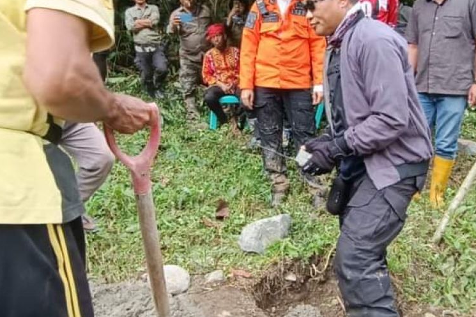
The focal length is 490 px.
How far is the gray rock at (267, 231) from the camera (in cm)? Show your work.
Edge pixels: (239, 246), (291, 222)
Physical size ≈ 37.4 cm
Size in the image = √((291 − 239)² + (246 − 222)²) = 57 px
Distance = focal length × physical size ÷ size in the image = 490 × 37.4 ÷ 57 = 321.5 cm
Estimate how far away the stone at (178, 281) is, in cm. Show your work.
Edge pixels: (175, 264), (175, 295)
Physical size ≈ 17.3 cm
Size in the image = 295 − 264 = 31 px
Distance = focal length × physical size ÷ size in the image = 490 × 17.3 ÷ 31 = 273.5 cm
